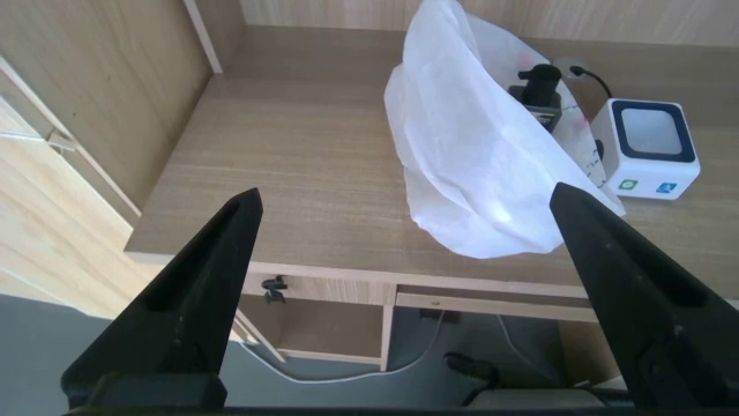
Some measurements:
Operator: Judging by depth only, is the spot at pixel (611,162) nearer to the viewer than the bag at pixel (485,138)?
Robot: No
